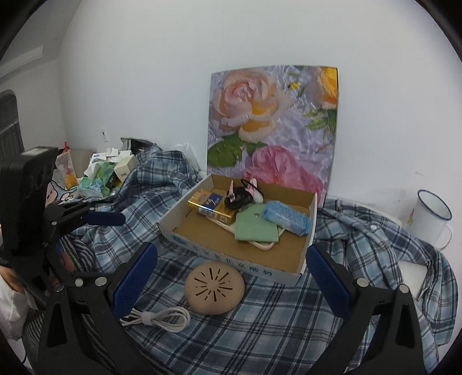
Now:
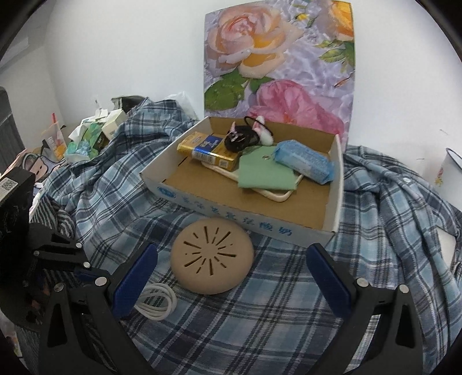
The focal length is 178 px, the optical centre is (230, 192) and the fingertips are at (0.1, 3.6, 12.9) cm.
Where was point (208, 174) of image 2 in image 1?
[211, 226]
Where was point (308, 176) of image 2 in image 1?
[288, 230]
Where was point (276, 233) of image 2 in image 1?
[261, 274]
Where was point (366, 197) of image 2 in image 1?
[336, 244]
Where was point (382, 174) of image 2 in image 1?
[350, 225]
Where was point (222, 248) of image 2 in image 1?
[222, 283]
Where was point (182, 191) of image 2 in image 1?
[192, 241]
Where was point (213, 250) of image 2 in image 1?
[216, 285]
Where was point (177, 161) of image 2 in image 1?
[185, 213]
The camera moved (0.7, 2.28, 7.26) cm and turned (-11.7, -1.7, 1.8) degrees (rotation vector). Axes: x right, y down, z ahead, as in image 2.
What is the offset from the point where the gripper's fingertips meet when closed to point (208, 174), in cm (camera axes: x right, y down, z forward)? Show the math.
In image 1: (211, 226)
Lens distortion: small
Without the rotation = (211, 226) rotated by (11.7, 1.7, -1.8) degrees = (217, 190)
Shift in y = 190 - 174 = 16 px
Pixels from centre = 190 - 192 = -2 px
Depth = (focal length * move down - pixels from centre * move ahead) / shift = (178 * 2.28 - (-2) * 7.26) / 16 = (405.84 - (-14.52)) / 16 = 420.36 / 16 = 26.3 cm
Right of the camera = (x - centre x) * depth / focal length = (208 - 230) * 26.3 / 178 = -3.3 cm
Down from the camera = (y - centre y) * depth / focal length = (174 - 192) * 26.3 / 178 = -2.7 cm
From the fingertips = (right, down, depth) - fingertips = (-3.3, -2.7, 26.3) - (0.1, 3.6, 12.9) = (-3.4, -6.3, 13.4) cm
Is that point where the fingertips would close? no
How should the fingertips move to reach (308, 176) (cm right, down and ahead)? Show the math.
In image 1: (288, 230)
Lens distortion: small
Without the rotation = (288, 230) rotated by (11.7, 1.7, -1.8) degrees = (293, 191)
Shift in x = 293 - 308 = -15 px
Pixels from centre = 293 - 230 = 63 px
Depth = (focal length * move right - pixels from centre * move ahead) / shift = (178 * 0.7 - 63 * 7.26) / (-15) = (124.6 - 457.38) / (-15) = -332.78 / (-15) = 22.2 cm
Right of the camera ≈ 10.4 cm
Down from the camera ≈ -2.2 cm
From the fingertips = (right, down, depth) - fingertips = (10.4, -2.2, 22.2) - (0.1, 3.6, 12.9) = (10.3, -5.8, 9.3) cm
Is that point where the fingertips would close? no
